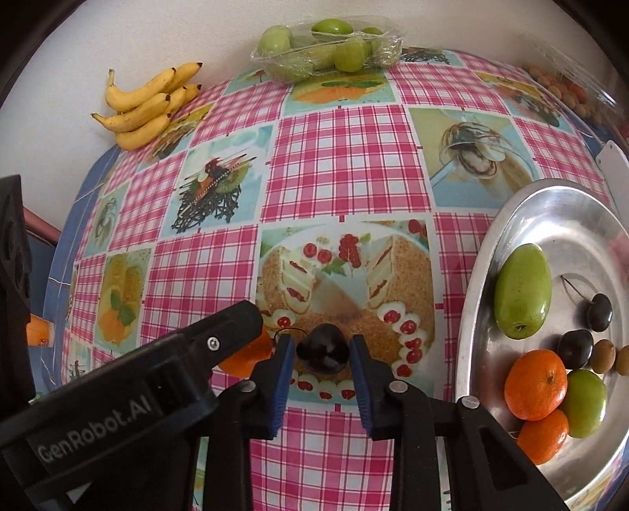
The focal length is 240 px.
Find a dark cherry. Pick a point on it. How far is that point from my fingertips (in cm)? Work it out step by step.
Where the fingertips would meet: at (320, 343), depth: about 12.9 cm
Dark cherry: at (324, 350), depth: about 11.9 cm
Ahead = object depth - fingertip depth = 11.9 - 12.9 = -1.0 cm
Right of the fingertips: about 0.2 cm
Down from the fingertips: about 0.1 cm
Distance = sqrt(ahead^2 + right^2 + down^2) = sqrt((-1.0)^2 + 0.2^2 + 0.1^2) = 1.0 cm
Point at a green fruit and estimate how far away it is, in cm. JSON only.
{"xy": [523, 286], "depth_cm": 9.1}
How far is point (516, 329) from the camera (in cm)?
9.3
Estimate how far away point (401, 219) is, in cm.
15.1
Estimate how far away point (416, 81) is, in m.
0.19
